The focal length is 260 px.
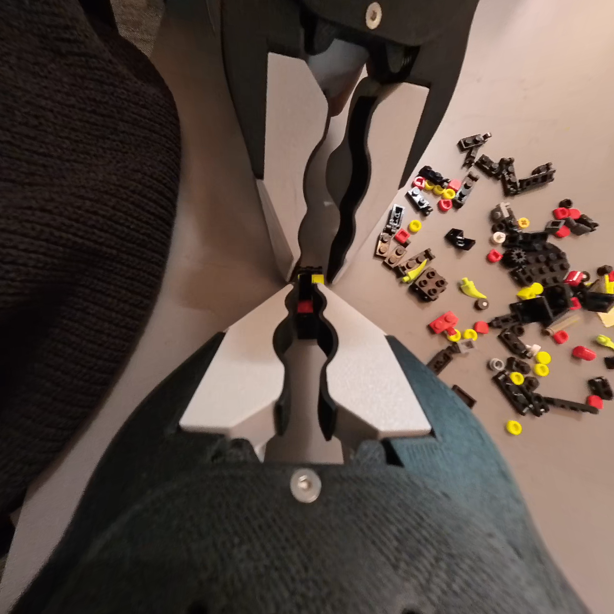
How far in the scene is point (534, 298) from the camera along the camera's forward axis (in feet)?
0.54

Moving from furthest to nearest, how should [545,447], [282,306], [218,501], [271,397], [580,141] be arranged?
[580,141], [545,447], [282,306], [271,397], [218,501]

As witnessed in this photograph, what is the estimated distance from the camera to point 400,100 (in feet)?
0.35

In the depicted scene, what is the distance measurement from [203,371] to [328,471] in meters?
0.05

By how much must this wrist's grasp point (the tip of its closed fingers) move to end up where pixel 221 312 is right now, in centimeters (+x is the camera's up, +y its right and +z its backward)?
(-1.8, -5.4, -0.9)

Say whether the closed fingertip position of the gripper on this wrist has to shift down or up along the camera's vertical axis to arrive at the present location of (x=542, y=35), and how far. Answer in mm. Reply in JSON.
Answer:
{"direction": "up", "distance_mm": 209}

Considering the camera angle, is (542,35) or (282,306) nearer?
(282,306)

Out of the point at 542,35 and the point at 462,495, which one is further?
the point at 542,35

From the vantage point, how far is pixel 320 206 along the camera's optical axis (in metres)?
0.18

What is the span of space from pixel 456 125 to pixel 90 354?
28.3cm

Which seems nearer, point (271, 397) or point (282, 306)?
point (271, 397)

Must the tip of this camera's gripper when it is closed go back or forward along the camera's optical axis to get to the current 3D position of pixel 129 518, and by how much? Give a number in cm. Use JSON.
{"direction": "back", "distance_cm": 10.7}

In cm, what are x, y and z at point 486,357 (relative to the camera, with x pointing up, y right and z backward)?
(-3.3, 11.7, -16.8)

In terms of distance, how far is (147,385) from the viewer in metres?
0.15

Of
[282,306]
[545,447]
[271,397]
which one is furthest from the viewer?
[545,447]

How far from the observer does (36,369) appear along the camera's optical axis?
12.2cm

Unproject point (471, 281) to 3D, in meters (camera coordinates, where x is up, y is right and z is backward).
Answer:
(0.017, 0.108, -0.170)

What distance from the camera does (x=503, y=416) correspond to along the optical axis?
0.534 ft

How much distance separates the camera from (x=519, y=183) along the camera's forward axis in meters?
0.18

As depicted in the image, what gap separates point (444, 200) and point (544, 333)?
0.11 meters

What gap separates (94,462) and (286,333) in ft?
0.46

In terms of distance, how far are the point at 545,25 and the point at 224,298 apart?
13.50 inches

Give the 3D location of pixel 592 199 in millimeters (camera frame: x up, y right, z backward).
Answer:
(80, 212, -191)

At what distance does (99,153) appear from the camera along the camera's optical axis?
0.13 metres

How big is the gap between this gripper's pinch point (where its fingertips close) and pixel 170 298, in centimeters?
8.6

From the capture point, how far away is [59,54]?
0.408 ft

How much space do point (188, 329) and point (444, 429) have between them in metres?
0.14
